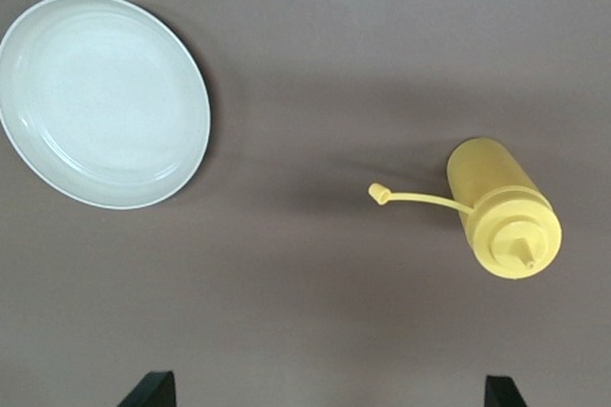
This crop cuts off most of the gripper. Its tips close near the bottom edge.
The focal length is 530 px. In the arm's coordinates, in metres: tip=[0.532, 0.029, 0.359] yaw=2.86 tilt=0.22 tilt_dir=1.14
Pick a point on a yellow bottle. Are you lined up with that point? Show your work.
Yellow bottle: at (509, 221)
Spot straight below the gripper: (365, 135)
Error right in the image: about 0.100 m
Error up in the image: about -0.022 m
Image right, in the arm's axes = (cos(yaw), sin(yaw)) = (cos(2.86), sin(2.86)) = (-0.961, 0.278)
Image up, in the arm's axes = (-sin(yaw), cos(yaw)) = (-0.278, -0.961)
Move = error right * image right + error up * image up = 0.100 * (-0.961, 0.278) + (-0.022) * (-0.278, -0.961) = (-0.090, 0.049) m
Goal = tip + move = (0.532, 0.029) + (-0.090, 0.049) = (0.442, 0.078) m
Distance to move = sqrt((-0.090)^2 + 0.049^2) = 0.102 m
Lined up (within 0.02 m)? 0.102 >= 0.02, so no
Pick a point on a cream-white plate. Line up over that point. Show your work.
Cream-white plate: at (101, 98)
Spot straight below the gripper: (365, 135)
Error right in the image: about -0.252 m
Error up in the image: about 0.039 m
Image right, in the arm's axes = (cos(yaw), sin(yaw)) = (cos(2.86), sin(2.86)) = (-0.961, 0.278)
Image up, in the arm's axes = (-sin(yaw), cos(yaw)) = (-0.278, -0.961)
Move = error right * image right + error up * image up = -0.252 * (-0.961, 0.278) + 0.039 * (-0.278, -0.961) = (0.231, -0.108) m
Goal = tip + move = (0.532, 0.029) + (0.231, -0.108) = (0.763, -0.079) m
Distance to move = sqrt(0.231^2 + (-0.108)^2) = 0.255 m
Already lined up (within 0.02 m)? 0.255 >= 0.02, so no
